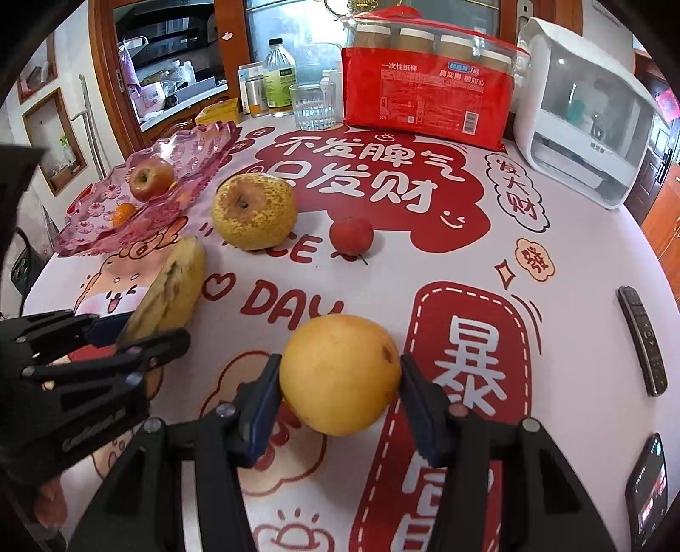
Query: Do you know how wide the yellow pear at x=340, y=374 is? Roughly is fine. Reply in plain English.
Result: Edge to edge, the yellow pear at x=340, y=374 spans 2 inches.
